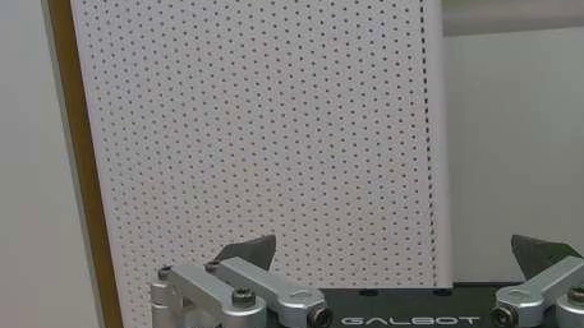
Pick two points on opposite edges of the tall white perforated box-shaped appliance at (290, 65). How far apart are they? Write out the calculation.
True size ≈ 53.7 cm
Edge pixels: (87, 101), (439, 40)
Apparent size = √((439 - 87)² + (101 - 40)²) = 357 px
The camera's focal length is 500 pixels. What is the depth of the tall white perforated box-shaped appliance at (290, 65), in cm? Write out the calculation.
Depth = focal length × true size / apparent size = 500 × 53.7 / 357 = 75.2 cm
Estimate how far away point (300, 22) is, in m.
0.697
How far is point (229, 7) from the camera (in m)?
0.706
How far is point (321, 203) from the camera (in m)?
0.746
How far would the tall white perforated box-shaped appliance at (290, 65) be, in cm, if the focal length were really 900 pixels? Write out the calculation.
Depth = focal length × true size / apparent size = 900 × 53.7 / 357 = 135.4 cm
